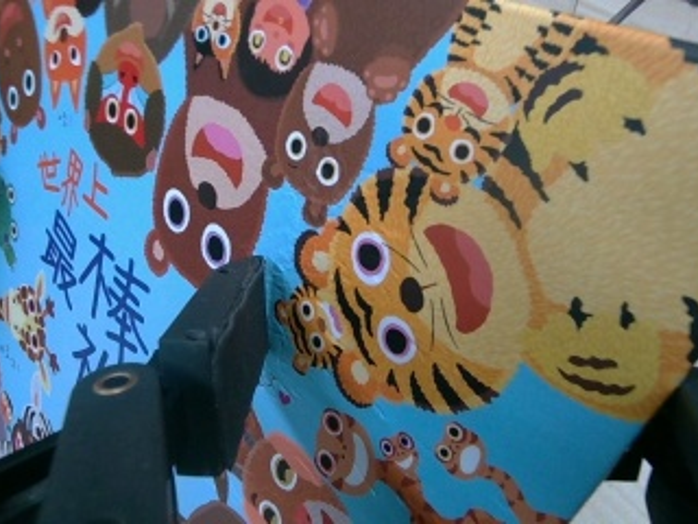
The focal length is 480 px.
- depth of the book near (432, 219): 76 millimeters
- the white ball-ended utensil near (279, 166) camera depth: No white ball-ended utensil in this image
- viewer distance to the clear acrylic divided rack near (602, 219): Not in frame
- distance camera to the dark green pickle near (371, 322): Not visible
